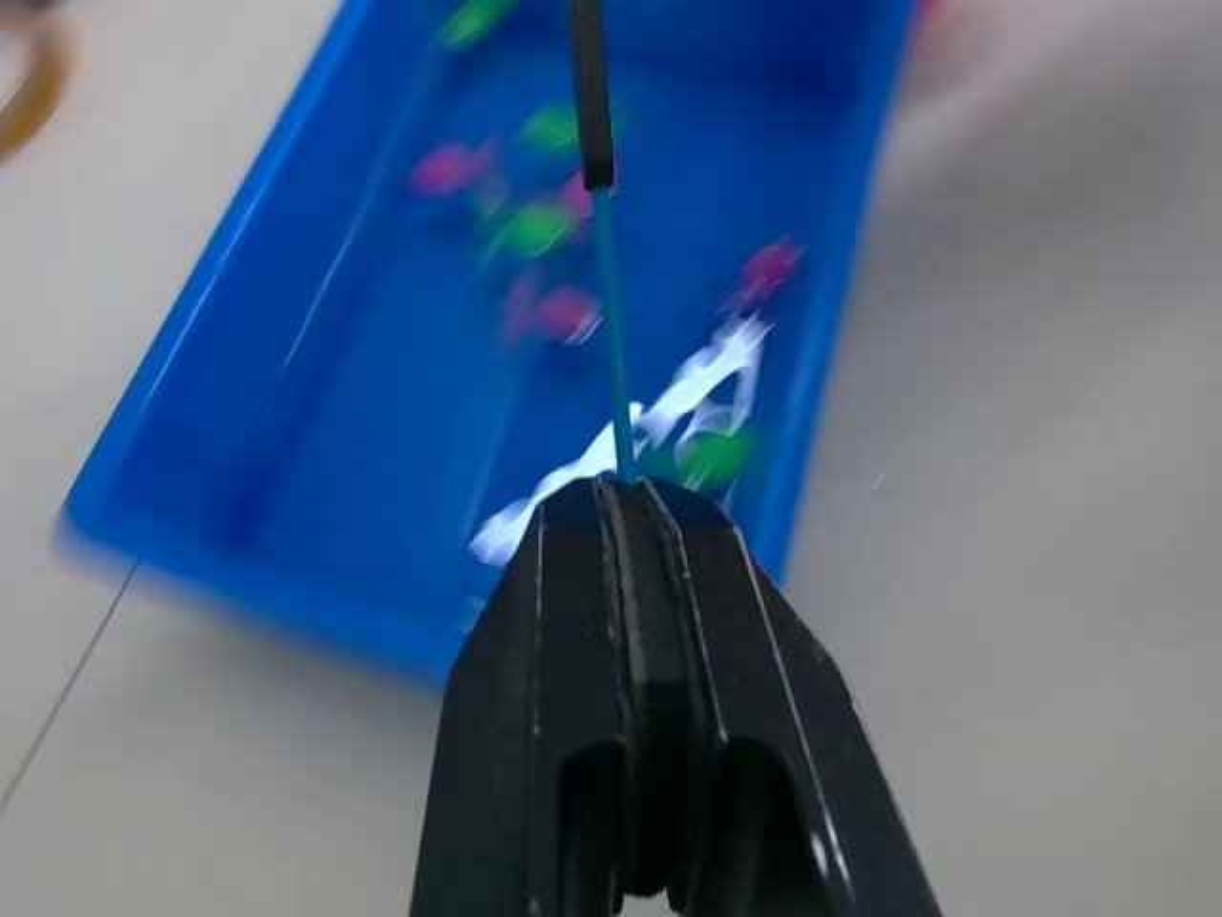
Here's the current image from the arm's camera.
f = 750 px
<question>please estimate depth for the green fish @ [531, 230]
Options: 199mm | 293mm | 92mm | 135mm</question>
<answer>293mm</answer>
<question>Length of the green fish @ [531, 230]?
Options: 37mm | 80mm</question>
<answer>37mm</answer>
